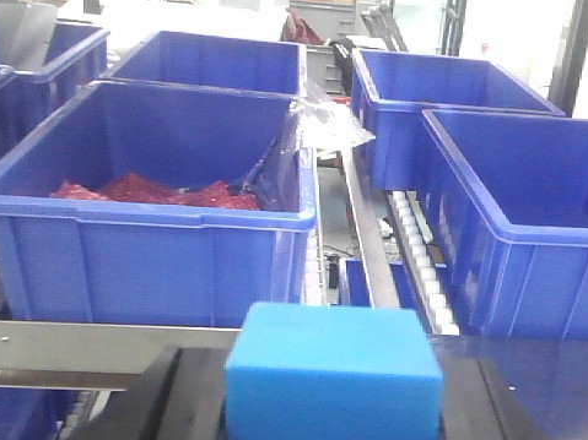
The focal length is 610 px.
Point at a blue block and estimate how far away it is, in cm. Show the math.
Location: (333, 387)
Edges: (228, 424), (436, 436)
Size in pixels = sqrt((436 - 228)^2 + (436 - 424)^2) = 208 px
Real size ≈ 3.2 cm
Distance from the camera = focal length * real size / size in pixels = 610 * 3.2 / 208 = 9.4 cm
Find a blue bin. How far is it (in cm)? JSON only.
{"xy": [576, 234], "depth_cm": 64.5}
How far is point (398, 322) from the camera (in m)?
0.105
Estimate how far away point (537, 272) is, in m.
0.677
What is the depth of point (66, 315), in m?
0.687
